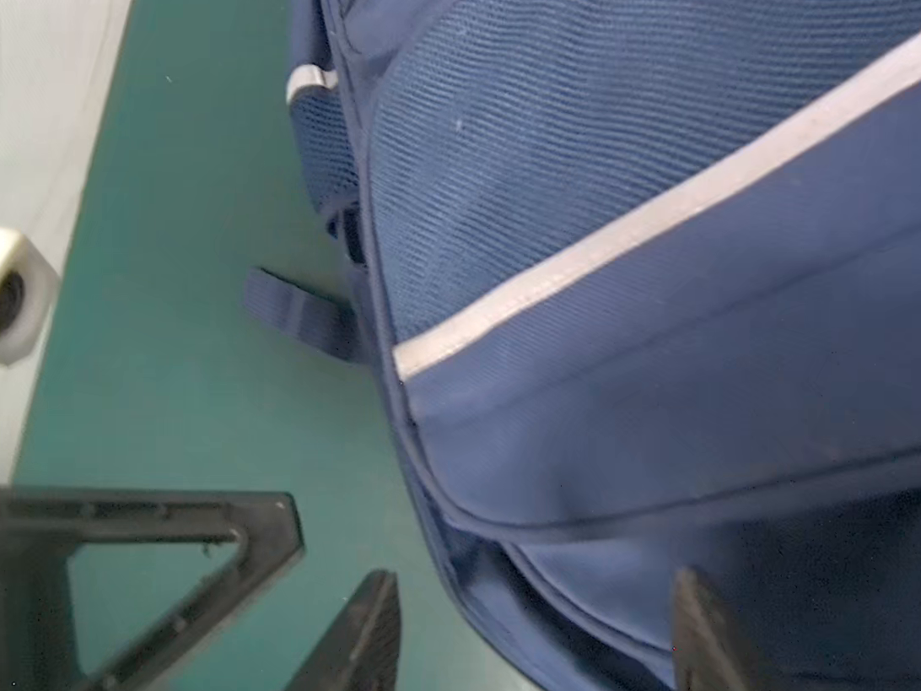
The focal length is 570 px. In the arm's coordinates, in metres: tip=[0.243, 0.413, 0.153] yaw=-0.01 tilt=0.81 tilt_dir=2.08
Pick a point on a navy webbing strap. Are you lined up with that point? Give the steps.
Navy webbing strap: at (279, 303)
Spot straight below the gripper: (615, 550)
Gap right in the picture ≈ -0.217 m
Gap up in the picture ≈ 0.092 m
Picture right, in the arm's axes = (cos(yaw), sin(yaw)) = (cos(-0.01), sin(-0.01)) = (1.000, -0.010)
Picture up, in the arm's axes = (-sin(yaw), cos(yaw)) = (0.010, 1.000)
Move = gap right * picture right + gap up * picture up = -0.217 * (1.000, -0.010) + 0.092 * (0.010, 1.000) = (-0.216, 0.094) m
Target = tip + move = (0.243, 0.413) + (-0.216, 0.094) = (0.027, 0.507) m
Distance to move = sqrt((-0.216)^2 + 0.094^2) = 0.236 m
Lined up (within 0.02 m)? 0.236 >= 0.02, so no
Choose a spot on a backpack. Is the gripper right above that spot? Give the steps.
Backpack: at (802, 110)
Spot straight below the gripper: (615, 550)
Gap right in the picture ≈ 0.051 m
Gap up in the picture ≈ 0.088 m
Picture right, in the arm's axes = (cos(yaw), sin(yaw)) = (cos(-0.01), sin(-0.01)) = (1.000, -0.010)
Picture up, in the arm's axes = (-sin(yaw), cos(yaw)) = (0.010, 1.000)
Move = gap right * picture right + gap up * picture up = 0.051 * (1.000, -0.010) + 0.088 * (0.010, 1.000) = (0.052, 0.087) m
Target = tip + move = (0.243, 0.413) + (0.052, 0.087) = (0.295, 0.500) m
Distance to move = sqrt(0.052^2 + 0.087^2) = 0.101 m
Lined up (within 0.02 m)? 0.101 >= 0.02, so no
